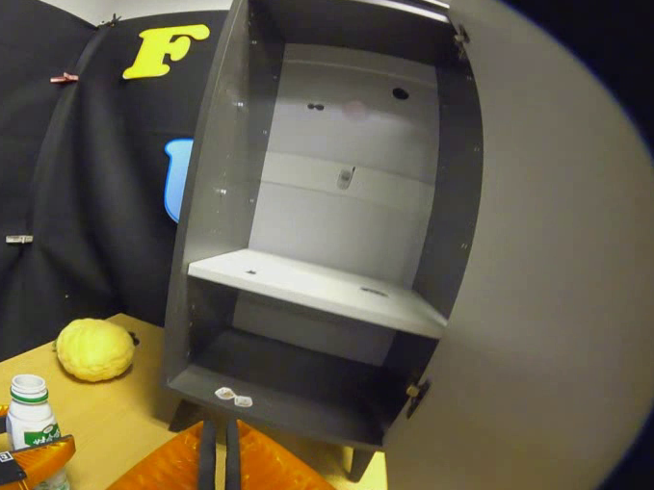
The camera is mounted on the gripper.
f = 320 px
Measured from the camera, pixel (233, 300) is 649 mm away.
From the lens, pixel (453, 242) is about 482 mm away.
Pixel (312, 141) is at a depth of 654 mm.
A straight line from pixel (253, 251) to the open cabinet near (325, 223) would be 164 mm long.
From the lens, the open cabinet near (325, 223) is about 649 mm away.
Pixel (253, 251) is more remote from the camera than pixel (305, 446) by 160 mm.
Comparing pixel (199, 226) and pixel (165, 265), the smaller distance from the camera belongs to pixel (199, 226).
